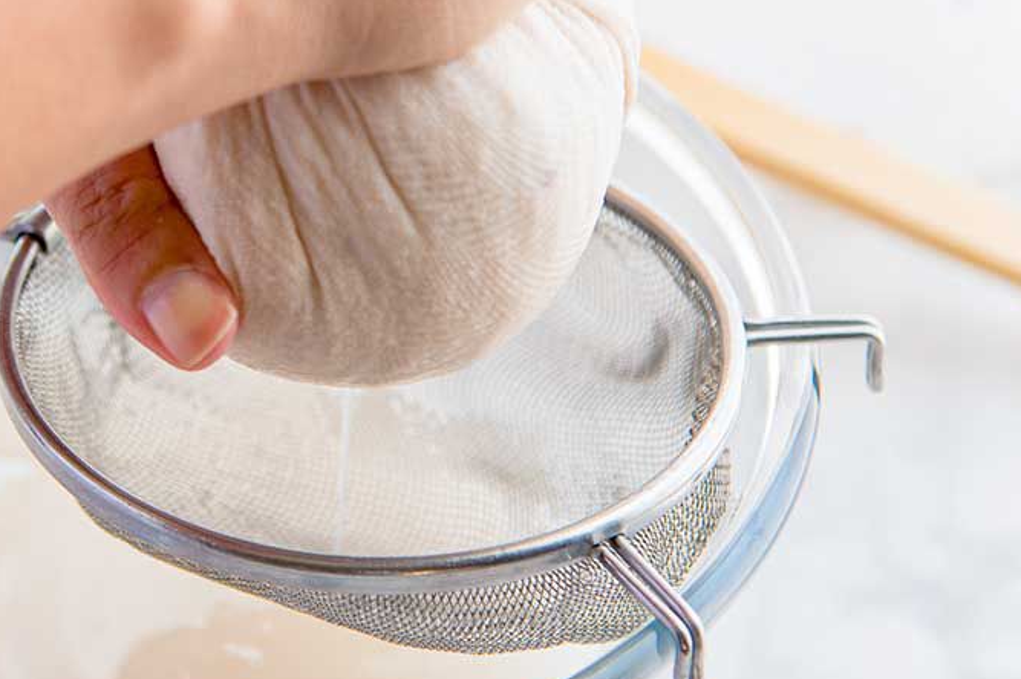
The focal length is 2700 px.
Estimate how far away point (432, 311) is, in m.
0.434
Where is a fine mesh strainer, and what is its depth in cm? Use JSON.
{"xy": [421, 461], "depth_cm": 55.7}
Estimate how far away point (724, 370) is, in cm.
51.6
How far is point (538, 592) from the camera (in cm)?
49.4
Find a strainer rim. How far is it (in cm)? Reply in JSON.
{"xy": [380, 571], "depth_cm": 47.6}
